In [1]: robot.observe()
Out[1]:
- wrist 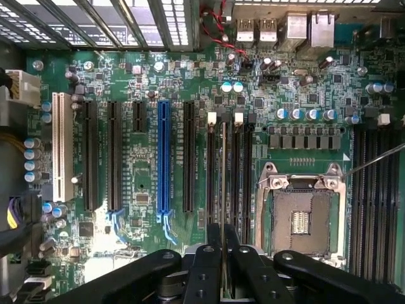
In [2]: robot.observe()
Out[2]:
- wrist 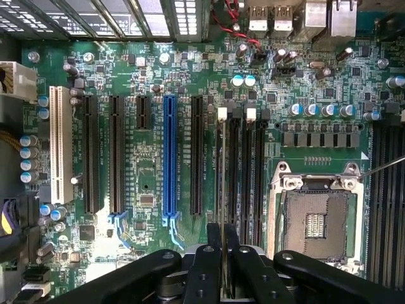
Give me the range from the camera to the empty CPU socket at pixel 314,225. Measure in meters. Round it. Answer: 0.20 m
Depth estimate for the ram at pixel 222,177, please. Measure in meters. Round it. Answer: 0.19 m
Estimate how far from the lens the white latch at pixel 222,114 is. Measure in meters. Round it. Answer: 0.18 m
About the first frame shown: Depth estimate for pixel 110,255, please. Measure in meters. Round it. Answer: 0.21 m
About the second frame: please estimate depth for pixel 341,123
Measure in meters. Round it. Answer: 0.20 m
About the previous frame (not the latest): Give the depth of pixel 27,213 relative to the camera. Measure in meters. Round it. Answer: 0.19 m
